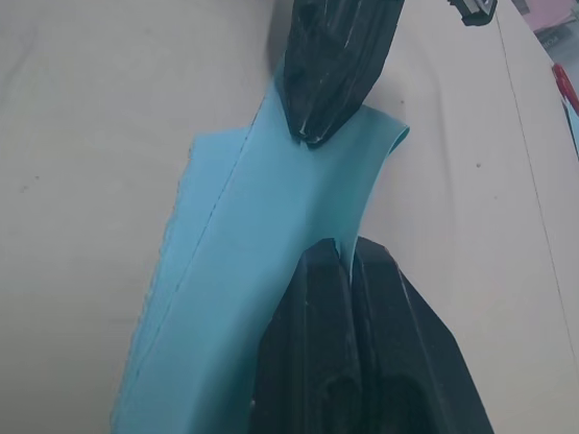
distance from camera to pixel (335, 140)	13.5 cm
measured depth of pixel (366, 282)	7.2 cm
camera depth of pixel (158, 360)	8.0 cm
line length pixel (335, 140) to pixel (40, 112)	8.3 cm
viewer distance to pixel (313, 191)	12.2 cm
